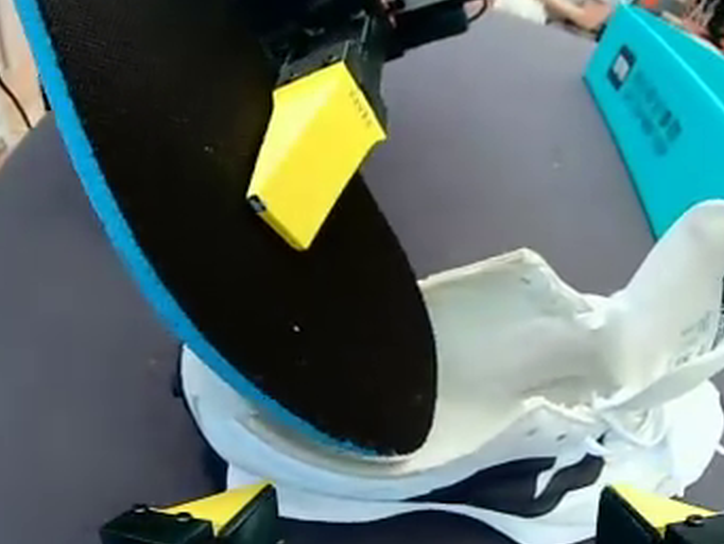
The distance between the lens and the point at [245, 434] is 13.5 cm.
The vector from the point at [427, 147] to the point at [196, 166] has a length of 33.5 cm.
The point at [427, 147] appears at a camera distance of 38.3 cm.
